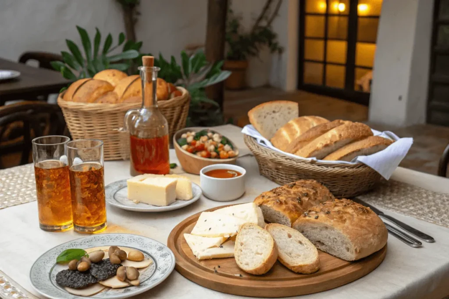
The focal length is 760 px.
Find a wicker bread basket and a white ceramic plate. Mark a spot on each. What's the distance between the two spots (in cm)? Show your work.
Wicker bread basket: pixel (313, 170), depth ≈ 137.9 cm
White ceramic plate: pixel (125, 204), depth ≈ 134.7 cm
Difference in the image plane ≈ 34.4 cm
Depth difference = 137.9 - 134.7 = 3.2 cm
Total distance = sqrt(difference in the image plane^2 + depth difference^2) = sqrt(34.4^2 + 3.2^2) = 34.5 cm
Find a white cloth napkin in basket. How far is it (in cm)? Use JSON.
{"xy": [372, 161], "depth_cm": 138.6}
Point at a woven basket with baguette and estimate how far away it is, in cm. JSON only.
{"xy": [315, 146], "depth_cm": 143.6}
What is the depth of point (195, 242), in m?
1.20
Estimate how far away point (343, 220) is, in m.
1.19
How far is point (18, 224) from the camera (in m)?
1.32
